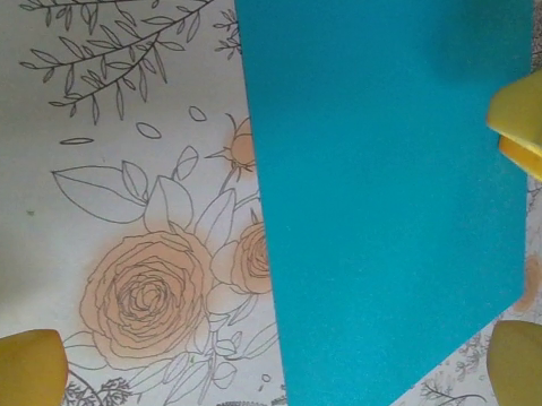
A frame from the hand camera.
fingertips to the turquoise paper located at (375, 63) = 4.7 inches
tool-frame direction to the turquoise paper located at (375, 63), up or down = up
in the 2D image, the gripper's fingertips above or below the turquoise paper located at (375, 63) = below
